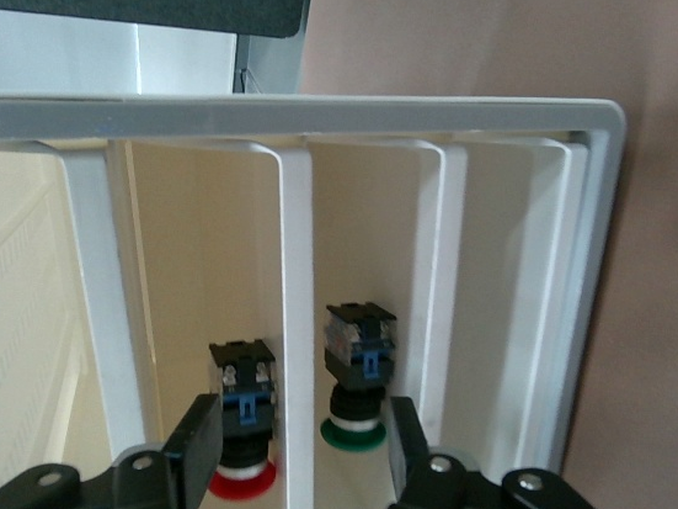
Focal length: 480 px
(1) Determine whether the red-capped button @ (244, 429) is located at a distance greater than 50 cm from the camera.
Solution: no
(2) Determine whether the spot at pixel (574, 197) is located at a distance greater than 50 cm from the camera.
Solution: no
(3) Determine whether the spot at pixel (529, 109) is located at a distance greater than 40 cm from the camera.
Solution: no
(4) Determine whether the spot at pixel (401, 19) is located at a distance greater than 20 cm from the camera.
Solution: yes
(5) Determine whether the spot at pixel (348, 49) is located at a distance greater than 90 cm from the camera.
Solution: no
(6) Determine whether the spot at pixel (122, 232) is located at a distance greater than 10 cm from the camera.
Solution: yes
